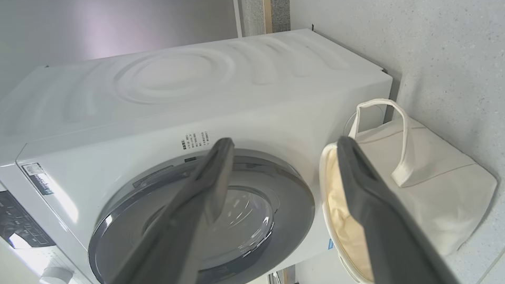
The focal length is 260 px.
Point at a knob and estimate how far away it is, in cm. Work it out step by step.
Pixel: (55, 278)
Opposite edges: (42, 274), (69, 281)
Apparent size = sqrt((69 - 42)^2 + (281 - 274)^2) = 28 px
Real size ≈ 5.2 cm
Distance = focal length * real size / apparent size = 260 * 5.2 / 28 = 48.3 cm
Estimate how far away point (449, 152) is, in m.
0.460
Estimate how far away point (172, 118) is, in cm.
45.2
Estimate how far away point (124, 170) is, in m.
0.443
